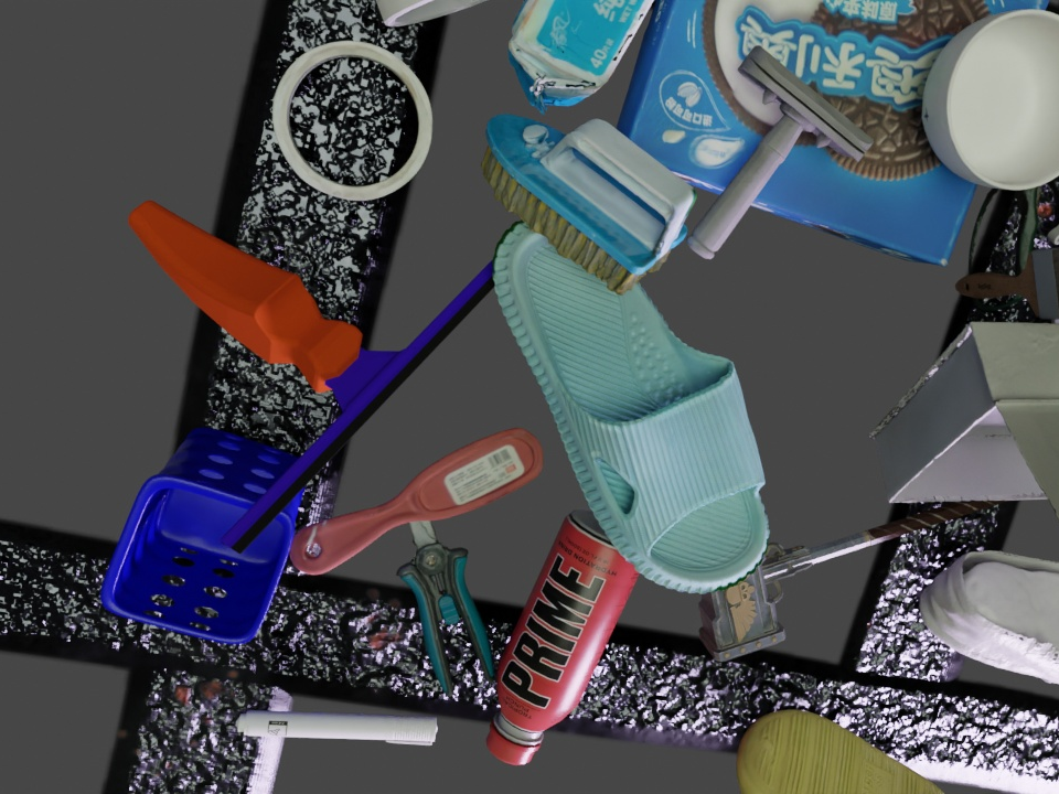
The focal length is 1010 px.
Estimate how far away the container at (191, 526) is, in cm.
60.0
